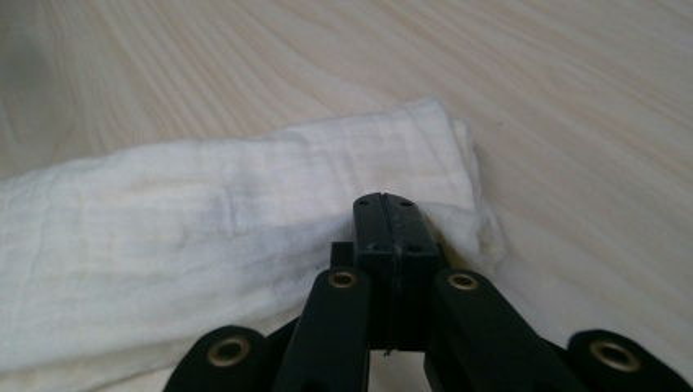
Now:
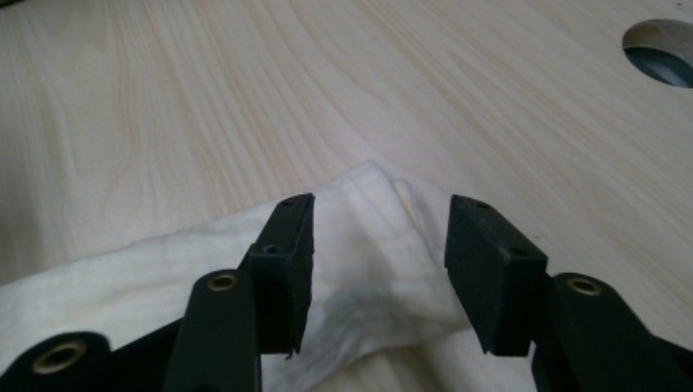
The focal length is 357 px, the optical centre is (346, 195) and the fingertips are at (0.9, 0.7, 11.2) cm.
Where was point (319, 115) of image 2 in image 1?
[270, 52]
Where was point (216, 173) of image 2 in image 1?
[167, 119]
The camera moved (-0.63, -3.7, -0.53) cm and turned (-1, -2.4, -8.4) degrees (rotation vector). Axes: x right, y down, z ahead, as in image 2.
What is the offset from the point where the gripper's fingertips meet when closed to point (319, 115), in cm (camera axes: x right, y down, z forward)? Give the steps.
Match in image 1: (270, 52)
Lens distortion: small
With the camera's turn undone = (270, 52) rotated by (1, 2.4, 8.4) degrees = (307, 37)
Shift in y = 37 - 115 = -78 px
Pixels from centre = 37 - 195 = -158 px
Depth = (focal length × move down - pixels from centre × move ahead) / shift = (357 × (-3.7) - (-158) × (-0.53)) / (-78) = (-1320.9 - 83.74) / (-78) = -1404.64 / (-78) = 18.0 cm
Right of the camera = (x - centre x) × depth / focal length = (319 - 346) × 18.0 / 357 = -1.4 cm
Down from the camera = (y - centre y) × depth / focal length = (115 - 195) × 18.0 / 357 = -4.0 cm
Offset = (right, down, depth) - fingertips = (-1.4, -4.0, 18.0) - (0.9, 0.7, 11.2) = (-2.3, -4.7, 6.8) cm
Between the fingers? no
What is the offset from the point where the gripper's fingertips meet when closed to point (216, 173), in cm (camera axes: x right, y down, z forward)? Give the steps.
Match in image 1: (167, 119)
Lens distortion: small
With the camera's turn undone = (167, 119) rotated by (1, 2.4, 8.4) degrees = (198, 90)
Shift in y = 90 - 173 = -83 px
Pixels from centre = 90 - 195 = -105 px
Depth = (focal length × move down - pixels from centre × move ahead) / shift = (357 × (-3.7) - (-105) × (-0.53)) / (-83) = (-1320.9 - 55.65) / (-83) = -1376.55 / (-83) = 16.6 cm
Right of the camera = (x - centre x) × depth / focal length = (216 - 346) × 16.6 / 357 = -6.0 cm
Down from the camera = (y - centre y) × depth / focal length = (173 - 195) × 16.6 / 357 = -1.0 cm
Offset = (right, down, depth) - fingertips = (-6.0, -1.0, 16.6) - (0.9, 0.7, 11.2) = (-6.9, -1.7, 5.4) cm
Between the fingers? no
